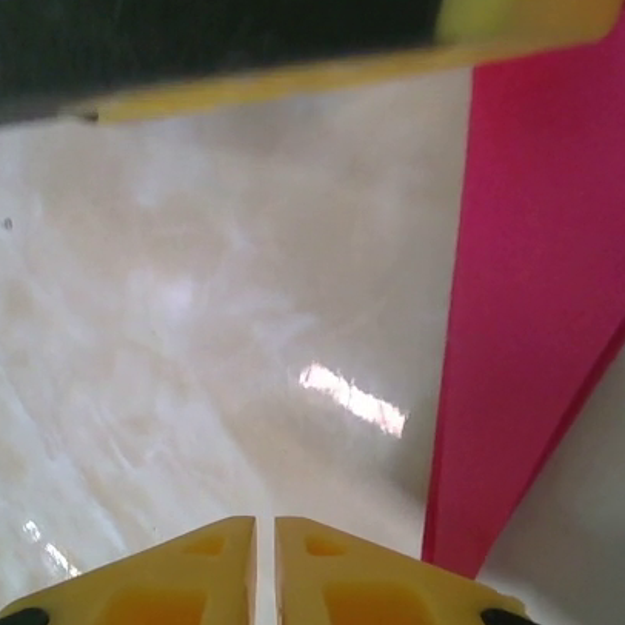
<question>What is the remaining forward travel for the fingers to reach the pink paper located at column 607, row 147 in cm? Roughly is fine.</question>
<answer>1 centimetre.</answer>
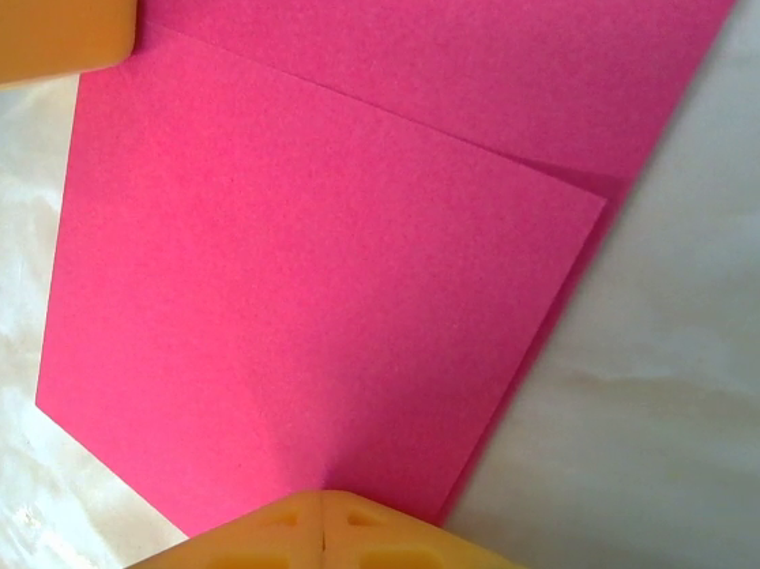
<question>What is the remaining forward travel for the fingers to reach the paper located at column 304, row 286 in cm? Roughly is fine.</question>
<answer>1 centimetre.</answer>
